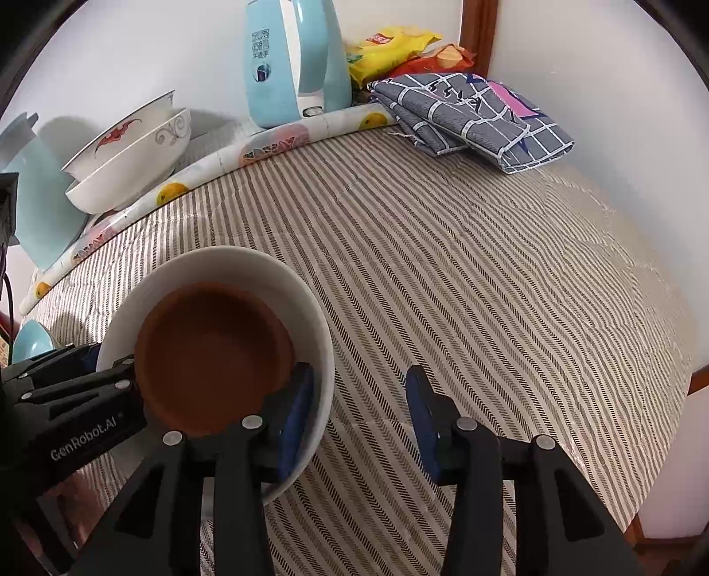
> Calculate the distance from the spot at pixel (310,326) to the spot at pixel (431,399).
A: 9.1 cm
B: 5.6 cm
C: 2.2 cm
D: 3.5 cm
B
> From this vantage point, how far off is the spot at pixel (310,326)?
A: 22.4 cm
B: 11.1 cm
B
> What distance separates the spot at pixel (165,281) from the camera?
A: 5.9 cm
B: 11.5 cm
B
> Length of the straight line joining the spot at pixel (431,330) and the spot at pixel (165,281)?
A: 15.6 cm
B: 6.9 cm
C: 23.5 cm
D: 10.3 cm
A
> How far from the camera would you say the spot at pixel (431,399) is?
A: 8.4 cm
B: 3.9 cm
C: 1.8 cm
A
